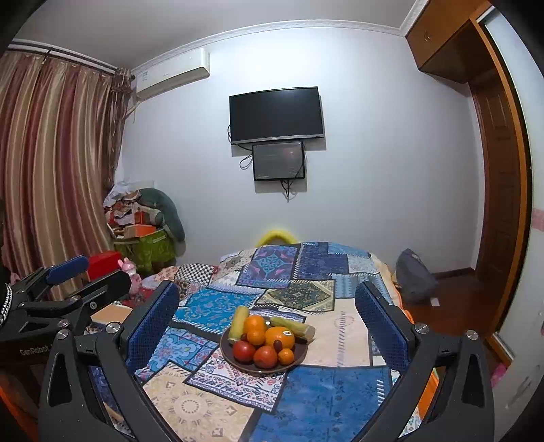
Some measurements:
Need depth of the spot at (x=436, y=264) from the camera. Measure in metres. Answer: 1.495
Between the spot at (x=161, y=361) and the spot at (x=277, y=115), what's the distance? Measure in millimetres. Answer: 1623
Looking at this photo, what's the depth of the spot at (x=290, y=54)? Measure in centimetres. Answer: 136.9
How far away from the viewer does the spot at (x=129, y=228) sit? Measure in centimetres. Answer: 142.0
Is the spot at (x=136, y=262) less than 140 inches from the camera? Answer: yes
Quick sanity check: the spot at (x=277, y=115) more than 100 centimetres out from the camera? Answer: yes
